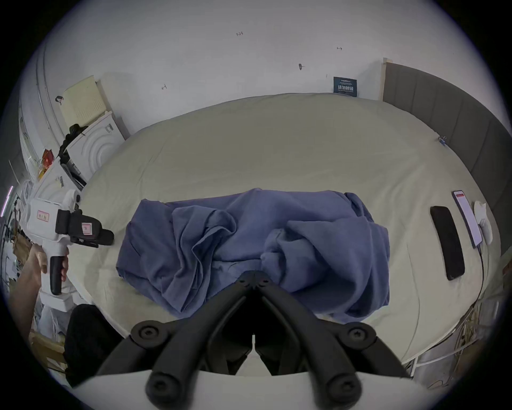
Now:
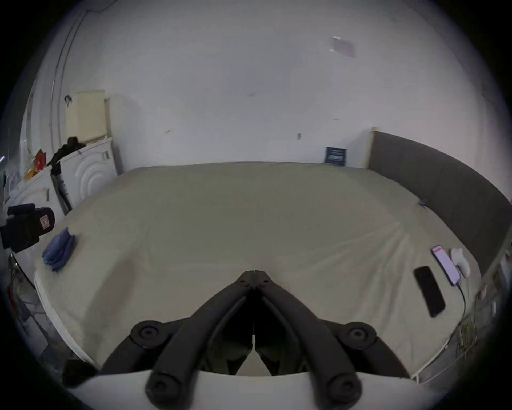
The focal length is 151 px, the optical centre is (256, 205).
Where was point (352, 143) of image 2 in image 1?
[362, 74]
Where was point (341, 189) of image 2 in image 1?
[345, 113]
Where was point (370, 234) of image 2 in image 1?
[374, 154]
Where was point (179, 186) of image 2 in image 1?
[176, 131]
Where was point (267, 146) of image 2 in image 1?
[267, 80]
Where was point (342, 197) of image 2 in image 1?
[345, 119]
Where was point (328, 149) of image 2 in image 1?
[336, 79]
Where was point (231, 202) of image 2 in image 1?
[220, 132]
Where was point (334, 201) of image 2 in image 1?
[335, 121]
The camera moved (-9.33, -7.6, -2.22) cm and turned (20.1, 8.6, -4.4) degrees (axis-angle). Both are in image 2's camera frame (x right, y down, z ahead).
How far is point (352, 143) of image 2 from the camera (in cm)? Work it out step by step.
In image 1: (362, 74)
Lens distortion: too large to triangulate
Depth by eye: about 96.8 cm
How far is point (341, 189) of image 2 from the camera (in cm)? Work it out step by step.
In image 1: (345, 113)
Lens distortion: too large to triangulate
Depth by eye: about 60.1 cm
